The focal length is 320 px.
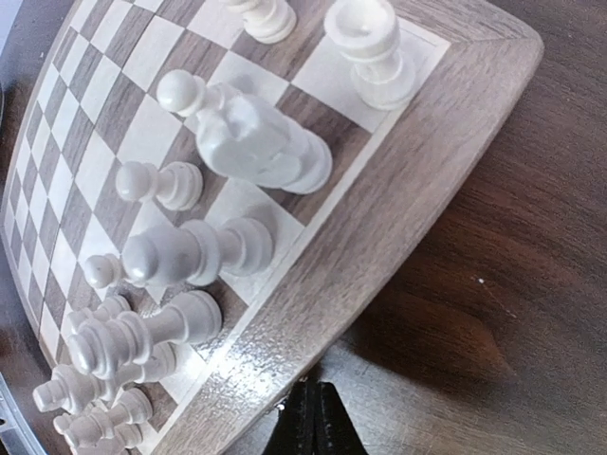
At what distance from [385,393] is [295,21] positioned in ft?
0.424

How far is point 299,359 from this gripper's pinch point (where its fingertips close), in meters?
0.017

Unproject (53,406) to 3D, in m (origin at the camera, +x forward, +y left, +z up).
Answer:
(0.065, 0.077, -0.054)

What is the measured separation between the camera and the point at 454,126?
0.069 meters

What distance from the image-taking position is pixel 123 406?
109 millimetres

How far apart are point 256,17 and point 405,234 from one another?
0.074m

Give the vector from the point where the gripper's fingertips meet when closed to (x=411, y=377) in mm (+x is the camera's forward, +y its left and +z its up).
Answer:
(8, -34, 2)

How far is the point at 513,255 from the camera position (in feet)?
0.287

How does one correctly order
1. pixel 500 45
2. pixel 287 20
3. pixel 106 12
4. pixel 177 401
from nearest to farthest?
pixel 500 45 < pixel 287 20 < pixel 177 401 < pixel 106 12

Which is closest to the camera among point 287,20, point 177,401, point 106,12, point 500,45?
point 500,45

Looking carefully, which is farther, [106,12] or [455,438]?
[106,12]

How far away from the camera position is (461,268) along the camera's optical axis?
0.094 metres

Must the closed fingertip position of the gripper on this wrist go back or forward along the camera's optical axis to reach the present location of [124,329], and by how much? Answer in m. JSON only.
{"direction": "back", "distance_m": 0.024}

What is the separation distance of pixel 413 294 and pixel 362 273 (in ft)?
0.103

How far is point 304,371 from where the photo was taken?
0.088 metres

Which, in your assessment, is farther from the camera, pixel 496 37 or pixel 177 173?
pixel 177 173

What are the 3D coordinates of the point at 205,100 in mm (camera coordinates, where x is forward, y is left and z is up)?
(80, 28, 34)

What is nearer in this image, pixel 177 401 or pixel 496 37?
pixel 496 37

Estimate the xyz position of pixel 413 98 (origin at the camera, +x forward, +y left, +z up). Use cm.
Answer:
(7.3, -2.6, 3.2)

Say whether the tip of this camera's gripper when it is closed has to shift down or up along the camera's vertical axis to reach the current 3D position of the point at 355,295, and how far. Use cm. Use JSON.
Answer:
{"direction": "up", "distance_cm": 3.7}

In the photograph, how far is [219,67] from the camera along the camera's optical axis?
0.097 metres

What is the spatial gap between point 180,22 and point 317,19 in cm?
6.2

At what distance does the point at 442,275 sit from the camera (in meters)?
0.096

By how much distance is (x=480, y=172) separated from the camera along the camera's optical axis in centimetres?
9.1

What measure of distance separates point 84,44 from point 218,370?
19.6 centimetres

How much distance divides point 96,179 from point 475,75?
0.153 metres

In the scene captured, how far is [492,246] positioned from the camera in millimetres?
90
